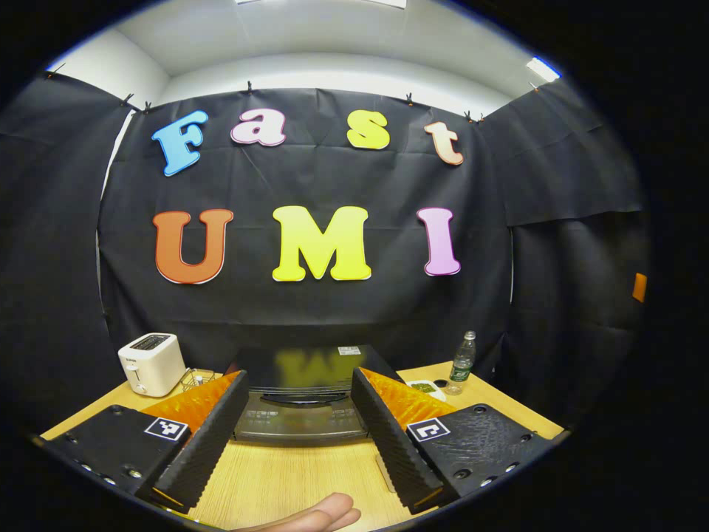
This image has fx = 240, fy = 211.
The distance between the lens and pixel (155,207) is 62.2 centimetres.
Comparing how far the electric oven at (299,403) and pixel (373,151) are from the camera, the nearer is the electric oven at (299,403).
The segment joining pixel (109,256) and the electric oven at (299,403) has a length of 90.8 centimetres.
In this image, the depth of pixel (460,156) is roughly 96.9 centimetres.
